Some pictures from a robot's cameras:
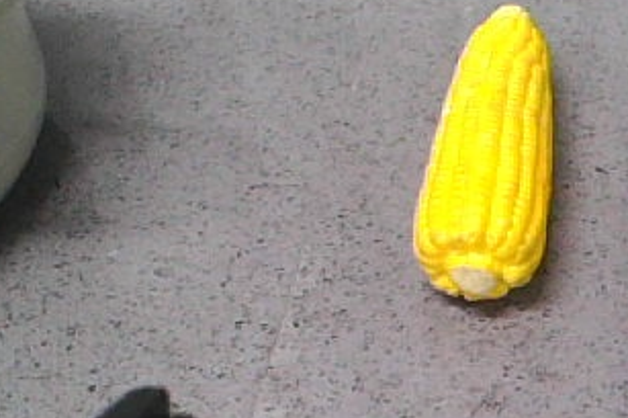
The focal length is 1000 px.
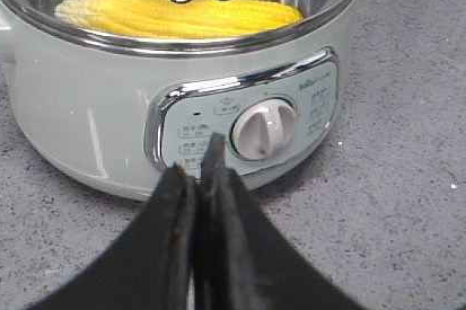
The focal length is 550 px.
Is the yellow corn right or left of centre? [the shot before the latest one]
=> right
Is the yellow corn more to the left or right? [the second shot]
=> left
